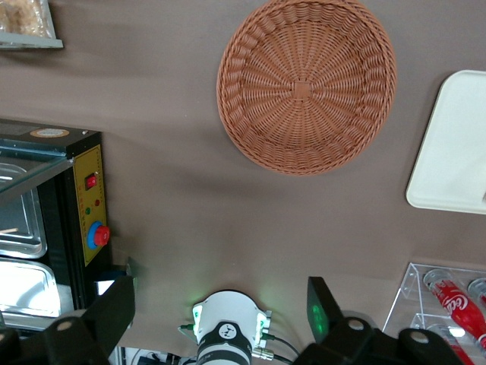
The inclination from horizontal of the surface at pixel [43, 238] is 29°.
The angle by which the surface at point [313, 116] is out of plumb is 89°.
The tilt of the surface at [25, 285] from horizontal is 1°.
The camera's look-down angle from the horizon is 67°.
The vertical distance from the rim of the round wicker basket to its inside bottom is 4.3 centimeters.
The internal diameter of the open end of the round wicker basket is 27.5 centimeters.
